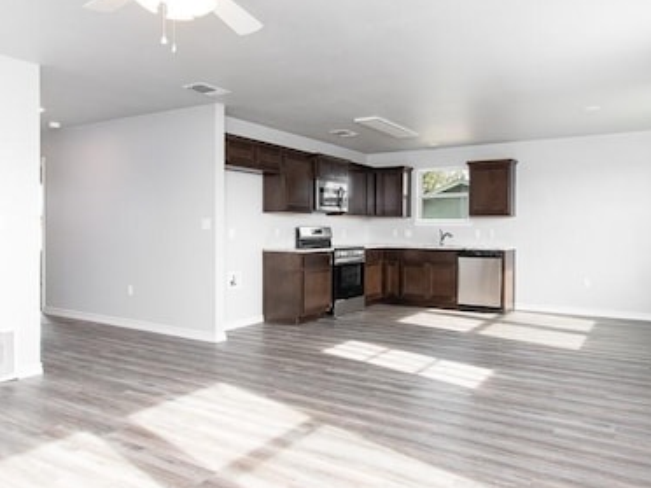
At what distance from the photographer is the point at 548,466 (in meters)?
2.51

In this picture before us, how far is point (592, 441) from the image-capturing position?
2.78 meters

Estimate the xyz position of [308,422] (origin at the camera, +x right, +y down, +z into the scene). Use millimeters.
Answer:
(-92, 1104, 3153)

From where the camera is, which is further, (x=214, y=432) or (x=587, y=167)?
(x=587, y=167)

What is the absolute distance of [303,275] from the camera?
6.44 metres

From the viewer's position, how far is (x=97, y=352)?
5.06m

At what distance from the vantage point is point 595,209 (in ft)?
22.3

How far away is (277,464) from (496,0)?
9.30ft

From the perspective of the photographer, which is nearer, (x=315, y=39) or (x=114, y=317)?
(x=315, y=39)

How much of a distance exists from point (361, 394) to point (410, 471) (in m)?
1.18

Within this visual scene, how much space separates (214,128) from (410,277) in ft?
12.9

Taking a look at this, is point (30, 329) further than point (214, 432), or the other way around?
point (30, 329)

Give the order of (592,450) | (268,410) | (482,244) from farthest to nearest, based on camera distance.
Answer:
1. (482,244)
2. (268,410)
3. (592,450)

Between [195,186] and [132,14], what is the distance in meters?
2.50

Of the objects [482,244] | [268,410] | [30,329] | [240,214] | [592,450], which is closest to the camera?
[592,450]

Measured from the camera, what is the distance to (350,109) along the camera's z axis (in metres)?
5.56

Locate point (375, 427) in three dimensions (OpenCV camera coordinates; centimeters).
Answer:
(31, 111, 305)

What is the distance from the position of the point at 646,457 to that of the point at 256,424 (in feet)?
7.21

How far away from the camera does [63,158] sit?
7.04m

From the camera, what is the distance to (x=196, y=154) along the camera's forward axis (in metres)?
5.65

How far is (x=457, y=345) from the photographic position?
513 cm

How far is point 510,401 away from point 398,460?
4.10 feet

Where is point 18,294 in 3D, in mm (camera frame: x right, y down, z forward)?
(-2487, 412, 4327)
